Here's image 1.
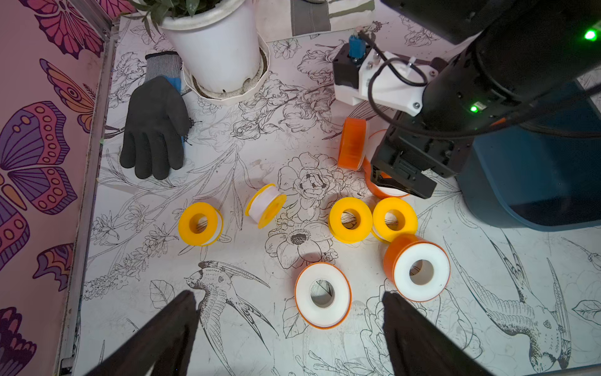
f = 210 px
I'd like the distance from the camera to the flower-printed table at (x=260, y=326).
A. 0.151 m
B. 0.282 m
B
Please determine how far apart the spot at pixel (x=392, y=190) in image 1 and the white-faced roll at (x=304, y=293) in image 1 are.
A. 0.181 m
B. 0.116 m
A
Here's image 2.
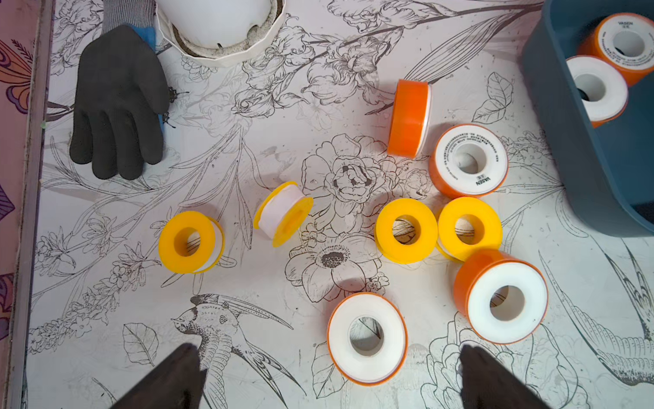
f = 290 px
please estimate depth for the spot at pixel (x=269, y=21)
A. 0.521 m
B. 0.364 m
B
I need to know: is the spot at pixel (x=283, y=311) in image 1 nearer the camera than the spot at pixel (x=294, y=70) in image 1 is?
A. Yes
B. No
A
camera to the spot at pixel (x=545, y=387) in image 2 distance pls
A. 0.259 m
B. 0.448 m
A
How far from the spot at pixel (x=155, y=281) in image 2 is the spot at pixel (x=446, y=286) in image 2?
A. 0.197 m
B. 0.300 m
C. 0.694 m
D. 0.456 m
B
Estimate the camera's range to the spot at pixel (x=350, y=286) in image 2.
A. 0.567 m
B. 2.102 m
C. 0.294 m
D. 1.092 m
C
